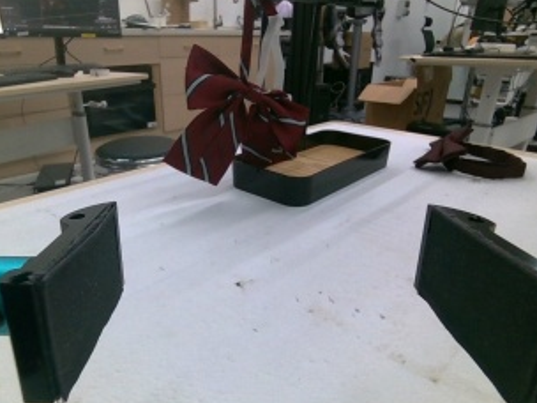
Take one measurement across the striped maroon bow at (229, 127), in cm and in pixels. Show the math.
True size ≈ 9.6 cm
Edge pixels: (205, 178), (251, 85)
Size in pixels = √((251 − 205)² + (178 − 85)²) = 104 px
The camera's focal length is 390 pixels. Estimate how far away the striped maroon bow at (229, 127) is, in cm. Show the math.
Depth = focal length × true size / size in pixels = 390 × 9.6 / 104 = 36.0 cm
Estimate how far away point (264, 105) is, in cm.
35.2
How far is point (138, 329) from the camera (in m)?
0.21
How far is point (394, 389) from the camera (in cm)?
17.6
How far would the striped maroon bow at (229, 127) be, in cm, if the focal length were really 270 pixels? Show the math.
Depth = focal length × true size / size in pixels = 270 × 9.6 / 104 = 24.9 cm
